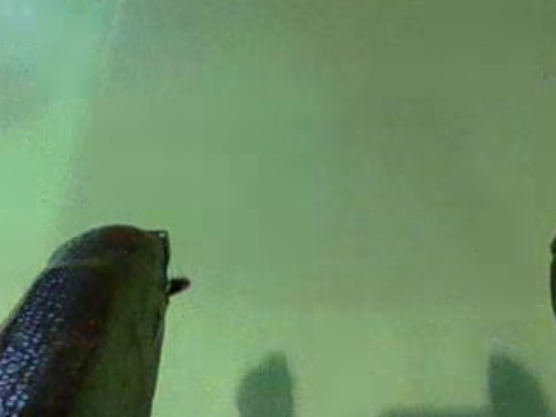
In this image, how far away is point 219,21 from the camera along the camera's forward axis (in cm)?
29.6

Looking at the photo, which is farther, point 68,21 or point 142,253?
point 68,21

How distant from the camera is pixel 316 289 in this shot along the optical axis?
0.690 feet

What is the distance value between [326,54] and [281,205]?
83 millimetres

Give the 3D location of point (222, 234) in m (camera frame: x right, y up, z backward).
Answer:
(-0.017, -0.008, -0.222)

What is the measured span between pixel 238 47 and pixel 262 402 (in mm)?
152

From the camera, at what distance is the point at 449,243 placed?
221mm

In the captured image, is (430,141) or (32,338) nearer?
(32,338)

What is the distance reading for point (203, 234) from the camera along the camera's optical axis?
0.22 metres

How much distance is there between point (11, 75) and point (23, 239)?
83 millimetres

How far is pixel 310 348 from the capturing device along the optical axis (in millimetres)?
198

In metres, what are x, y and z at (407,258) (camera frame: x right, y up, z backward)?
(0.041, -0.015, -0.217)

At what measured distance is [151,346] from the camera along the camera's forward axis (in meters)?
0.09

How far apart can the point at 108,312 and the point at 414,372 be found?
13.7 centimetres

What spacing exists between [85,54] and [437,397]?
18.6 cm

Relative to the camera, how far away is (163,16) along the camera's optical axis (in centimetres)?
29.8

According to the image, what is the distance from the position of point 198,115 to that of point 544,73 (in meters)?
0.14

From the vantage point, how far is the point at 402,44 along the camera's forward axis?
29.0 centimetres

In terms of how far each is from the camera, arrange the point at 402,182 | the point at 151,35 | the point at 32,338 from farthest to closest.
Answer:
1. the point at 151,35
2. the point at 402,182
3. the point at 32,338

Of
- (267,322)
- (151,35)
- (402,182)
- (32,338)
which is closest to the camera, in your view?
(32,338)

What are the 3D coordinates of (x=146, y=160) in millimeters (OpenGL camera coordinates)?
(-45, 17, -242)

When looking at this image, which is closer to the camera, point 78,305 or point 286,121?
point 78,305

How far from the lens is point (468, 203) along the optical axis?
0.23 metres
